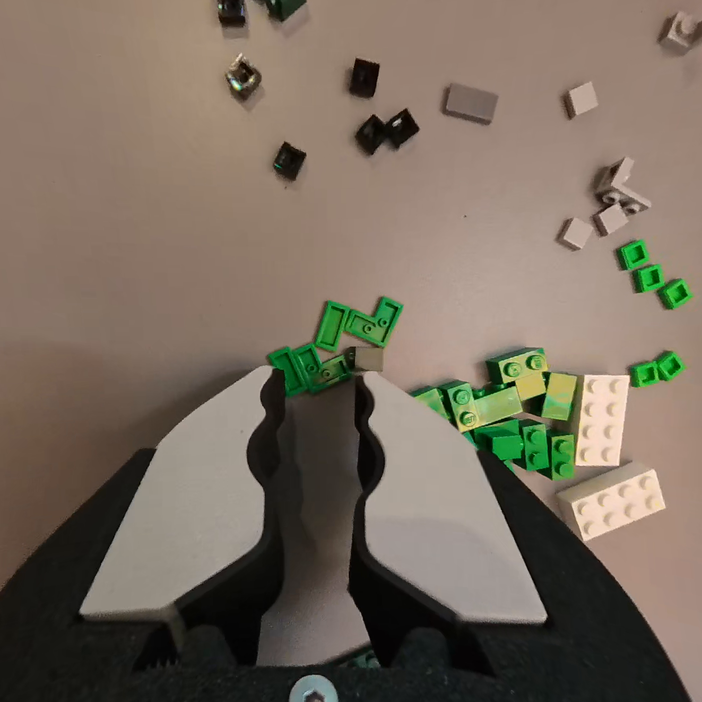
From the camera, how far is pixel column 665, row 104?
A: 9.3 centimeters
B: 16.4 centimeters
B: 16.4 centimeters

From the camera, how far is pixel column 299, row 2?
A: 14.4 centimeters
B: 5.6 centimeters
C: 3.5 centimeters
D: 9.0 centimeters
A: 14.4 centimeters

From the camera, how far is pixel column 504, row 184?
A: 15.8 centimeters
B: 8.7 centimeters
A: 15.8 centimeters

From the camera, how far is pixel column 587, row 572?
A: 6.8 centimeters
B: 11.1 centimeters
A: 6.8 centimeters

From the camera, how far is pixel column 312, row 168?
A: 65.2 centimeters
B: 14.9 centimeters
C: 31.1 centimeters
B: 14.9 centimeters

From the camera, how far is pixel column 414, row 483?
A: 8.4 centimeters
B: 18.2 centimeters
A: 8.4 centimeters

